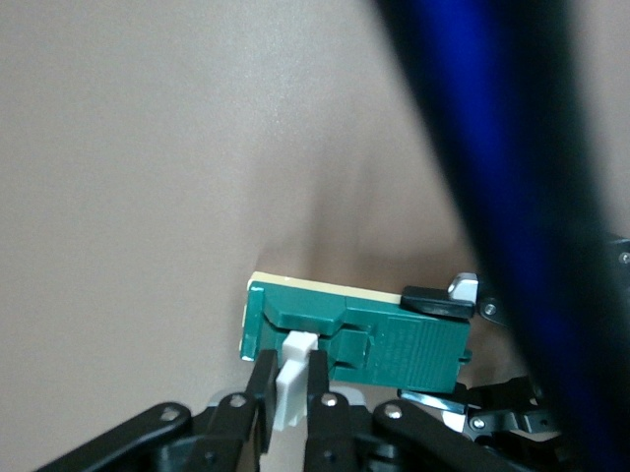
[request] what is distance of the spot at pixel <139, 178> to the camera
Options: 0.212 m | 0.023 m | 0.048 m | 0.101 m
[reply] 0.212 m
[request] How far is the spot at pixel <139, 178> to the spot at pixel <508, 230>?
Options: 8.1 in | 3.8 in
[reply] 8.1 in
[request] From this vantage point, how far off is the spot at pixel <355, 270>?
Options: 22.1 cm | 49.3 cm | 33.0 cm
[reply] 22.1 cm
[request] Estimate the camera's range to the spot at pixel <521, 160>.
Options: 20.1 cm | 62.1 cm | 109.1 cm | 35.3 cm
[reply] 20.1 cm
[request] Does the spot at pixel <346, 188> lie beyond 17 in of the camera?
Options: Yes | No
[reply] No
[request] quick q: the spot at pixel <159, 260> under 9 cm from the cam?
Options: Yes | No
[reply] No
